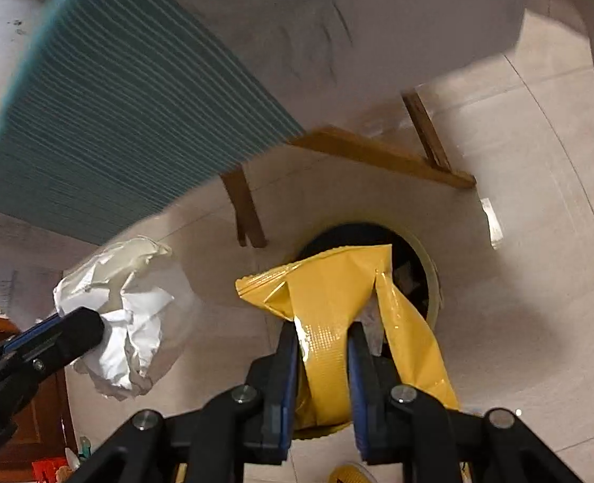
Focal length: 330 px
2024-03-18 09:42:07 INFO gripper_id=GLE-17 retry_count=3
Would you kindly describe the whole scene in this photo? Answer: A black gripper holds a shiny yellow wrapper above a round, dark, open container on a light tiled floor. Crumpled white material is near another black gripper part on the left. A striped blue-green fabric or surface fills the upper left, with wooden legs visible beneath it.
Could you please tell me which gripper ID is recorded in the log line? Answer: GLE-17
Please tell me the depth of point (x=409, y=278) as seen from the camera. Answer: 50.3 cm
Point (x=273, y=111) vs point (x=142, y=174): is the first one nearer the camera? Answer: yes
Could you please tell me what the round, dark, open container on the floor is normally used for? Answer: It looks like a waste bin, which is normally used for collecting rubbish.
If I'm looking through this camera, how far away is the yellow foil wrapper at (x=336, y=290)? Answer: 11.5 cm
